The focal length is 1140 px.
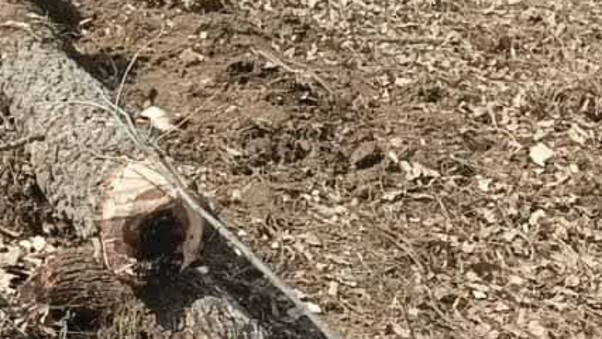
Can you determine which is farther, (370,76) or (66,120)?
(370,76)

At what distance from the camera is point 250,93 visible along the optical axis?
15.5ft

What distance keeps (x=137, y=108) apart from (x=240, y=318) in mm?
1493

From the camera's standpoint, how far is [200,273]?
11.7 ft

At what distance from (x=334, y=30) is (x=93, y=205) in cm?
235

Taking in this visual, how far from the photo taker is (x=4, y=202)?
3.81 m

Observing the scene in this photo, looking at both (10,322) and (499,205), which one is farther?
(499,205)

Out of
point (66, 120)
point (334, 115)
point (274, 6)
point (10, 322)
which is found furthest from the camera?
point (274, 6)

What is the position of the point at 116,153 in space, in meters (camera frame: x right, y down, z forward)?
(-0.59, -0.05, 3.63)

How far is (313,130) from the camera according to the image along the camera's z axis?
4.58m

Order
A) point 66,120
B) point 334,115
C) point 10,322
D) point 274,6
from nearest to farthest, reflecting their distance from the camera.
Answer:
point 10,322
point 66,120
point 334,115
point 274,6

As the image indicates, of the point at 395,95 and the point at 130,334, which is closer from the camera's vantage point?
the point at 130,334

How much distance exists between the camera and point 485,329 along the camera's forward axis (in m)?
3.80

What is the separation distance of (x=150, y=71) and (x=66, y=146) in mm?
1201

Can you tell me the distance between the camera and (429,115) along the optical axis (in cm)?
488

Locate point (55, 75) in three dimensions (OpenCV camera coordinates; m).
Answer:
(-0.92, -0.35, 4.21)

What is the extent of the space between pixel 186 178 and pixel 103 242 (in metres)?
0.79

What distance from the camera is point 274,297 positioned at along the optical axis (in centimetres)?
372

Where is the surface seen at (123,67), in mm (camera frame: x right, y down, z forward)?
(-772, -445, 4924)

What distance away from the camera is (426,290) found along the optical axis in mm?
3912

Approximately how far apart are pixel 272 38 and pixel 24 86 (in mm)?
1483

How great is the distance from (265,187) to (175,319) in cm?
97

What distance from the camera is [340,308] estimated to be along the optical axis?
147 inches
